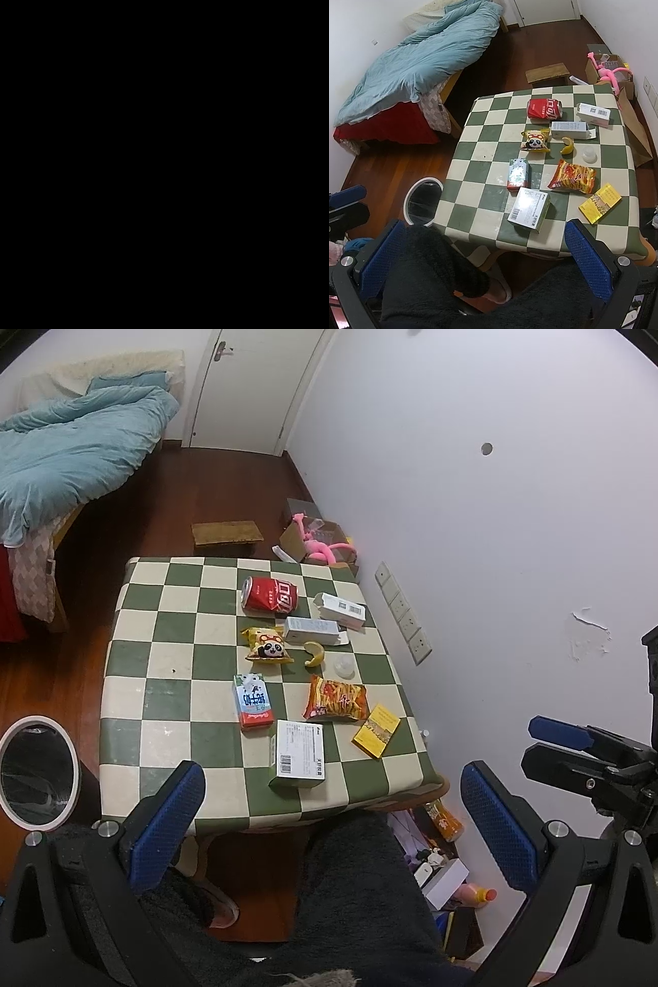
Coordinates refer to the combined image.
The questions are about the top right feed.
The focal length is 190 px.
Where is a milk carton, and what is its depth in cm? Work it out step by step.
Position in the image: (518, 174)
Endpoints: (507, 175), (529, 175)
Size in the image = 529 - 507 = 22 px
Actual size ~ 5.4 cm
Depth = focal length * actual size / size in the image = 190 * 5.4 / 22 = 46.6 cm
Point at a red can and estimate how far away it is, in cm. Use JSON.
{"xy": [544, 108], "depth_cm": 54.7}
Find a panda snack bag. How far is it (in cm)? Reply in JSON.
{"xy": [535, 141], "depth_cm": 49.1}
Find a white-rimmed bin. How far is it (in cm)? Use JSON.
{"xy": [422, 199], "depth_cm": 92.7}
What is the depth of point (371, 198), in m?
1.429
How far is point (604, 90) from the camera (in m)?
0.538
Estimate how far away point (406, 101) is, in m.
1.021
